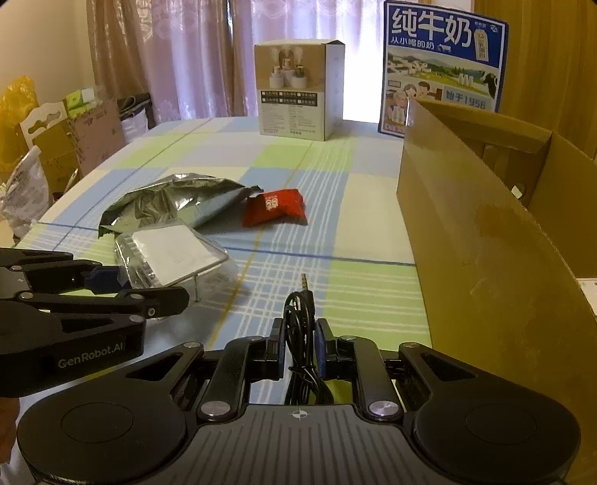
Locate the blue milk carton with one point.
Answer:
column 446, row 63
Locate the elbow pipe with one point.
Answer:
Not in view
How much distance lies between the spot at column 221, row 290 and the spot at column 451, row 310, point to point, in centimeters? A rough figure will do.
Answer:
~17 cm
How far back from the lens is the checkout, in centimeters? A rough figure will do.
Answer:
Not visible
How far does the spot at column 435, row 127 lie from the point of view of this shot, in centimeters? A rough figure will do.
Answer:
~18 cm
